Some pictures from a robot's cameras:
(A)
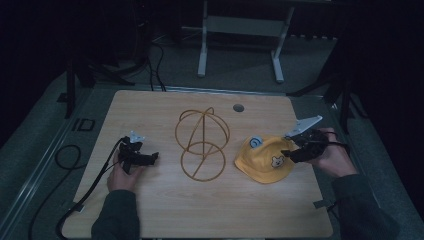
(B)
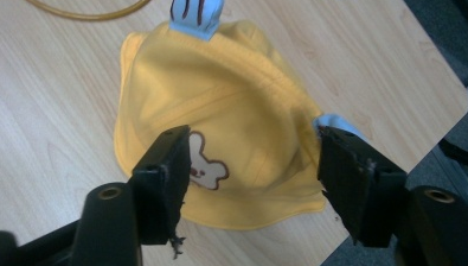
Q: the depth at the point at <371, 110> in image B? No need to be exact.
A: 32 cm
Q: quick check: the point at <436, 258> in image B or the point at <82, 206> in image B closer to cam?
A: The point at <436, 258> in image B
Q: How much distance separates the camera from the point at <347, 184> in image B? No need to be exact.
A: 8 cm
